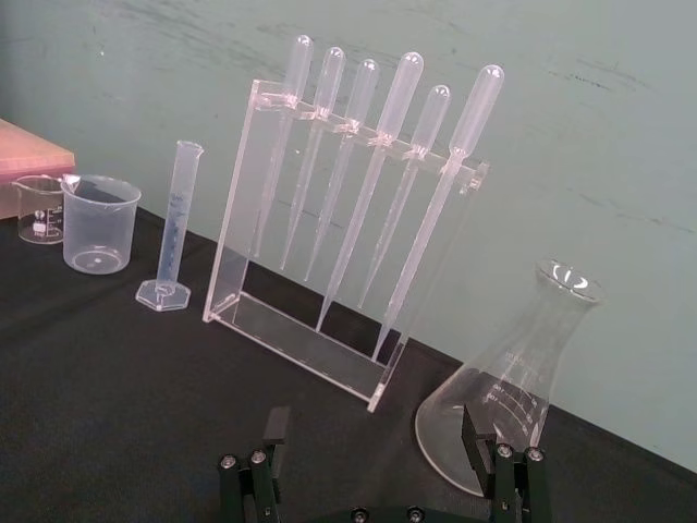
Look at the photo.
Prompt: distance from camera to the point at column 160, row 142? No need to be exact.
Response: 30 in

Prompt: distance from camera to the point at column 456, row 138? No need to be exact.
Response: 10 in

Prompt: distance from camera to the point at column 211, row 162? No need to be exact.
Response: 29 in

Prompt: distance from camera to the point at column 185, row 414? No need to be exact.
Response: 10 in

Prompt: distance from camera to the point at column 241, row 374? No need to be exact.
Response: 12 in

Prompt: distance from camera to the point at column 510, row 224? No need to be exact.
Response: 23 in

